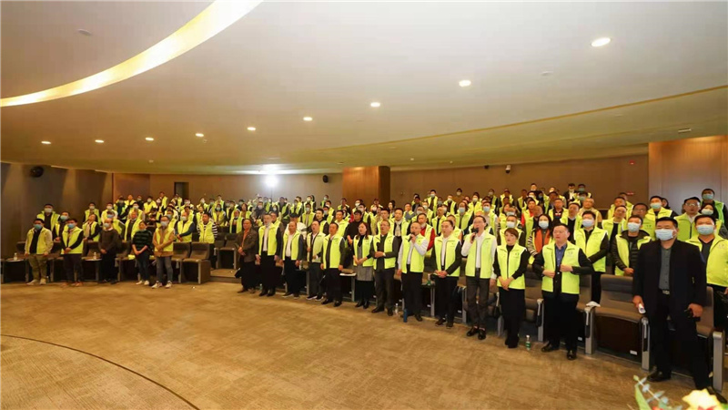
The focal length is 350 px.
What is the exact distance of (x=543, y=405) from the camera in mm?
3461

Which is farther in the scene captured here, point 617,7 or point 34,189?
point 34,189

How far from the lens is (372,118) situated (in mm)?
7375

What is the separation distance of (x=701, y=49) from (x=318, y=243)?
22.0ft

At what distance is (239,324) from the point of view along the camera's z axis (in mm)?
5973

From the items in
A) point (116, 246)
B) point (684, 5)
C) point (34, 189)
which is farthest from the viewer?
point (34, 189)

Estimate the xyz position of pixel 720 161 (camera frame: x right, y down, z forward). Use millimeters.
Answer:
(9478, -1150, 9180)

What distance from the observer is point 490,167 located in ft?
55.3

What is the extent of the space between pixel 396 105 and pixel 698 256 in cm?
465

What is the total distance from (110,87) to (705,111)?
10508 mm

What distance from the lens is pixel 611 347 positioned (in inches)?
181

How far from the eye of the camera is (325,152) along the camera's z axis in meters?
12.2

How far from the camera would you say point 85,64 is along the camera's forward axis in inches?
171

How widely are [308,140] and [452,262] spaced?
5823 millimetres

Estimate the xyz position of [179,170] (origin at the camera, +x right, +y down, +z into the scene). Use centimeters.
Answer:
(-1011, -187, 1894)

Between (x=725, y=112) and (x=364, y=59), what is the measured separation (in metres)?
7.37

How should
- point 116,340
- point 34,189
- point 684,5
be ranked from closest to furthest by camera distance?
point 684,5 < point 116,340 < point 34,189

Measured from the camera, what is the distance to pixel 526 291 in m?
5.54

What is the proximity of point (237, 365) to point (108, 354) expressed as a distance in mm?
1948

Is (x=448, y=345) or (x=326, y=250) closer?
(x=448, y=345)

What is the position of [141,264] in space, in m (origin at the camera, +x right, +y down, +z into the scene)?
(-6.04, 1.62, 9.37)

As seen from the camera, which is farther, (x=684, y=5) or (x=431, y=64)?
(x=431, y=64)

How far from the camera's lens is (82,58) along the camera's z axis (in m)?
4.16
